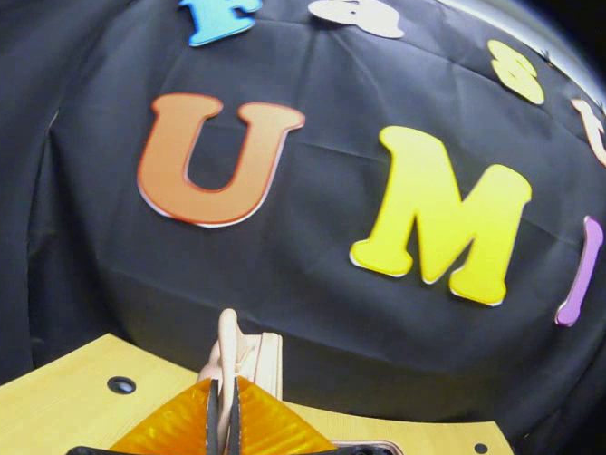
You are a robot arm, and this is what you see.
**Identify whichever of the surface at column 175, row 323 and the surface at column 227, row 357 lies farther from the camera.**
the surface at column 175, row 323

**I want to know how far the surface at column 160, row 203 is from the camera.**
roughly 47.2 cm

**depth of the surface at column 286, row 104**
roughly 48.7 cm

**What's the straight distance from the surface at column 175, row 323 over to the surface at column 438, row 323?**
roughly 50.0 cm

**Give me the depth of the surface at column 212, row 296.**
roughly 46.9 cm

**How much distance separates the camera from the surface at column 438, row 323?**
roughly 47.0 cm

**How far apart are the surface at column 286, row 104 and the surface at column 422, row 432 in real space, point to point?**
roughly 82.0 cm

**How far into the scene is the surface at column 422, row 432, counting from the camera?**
roughly 44.9 cm

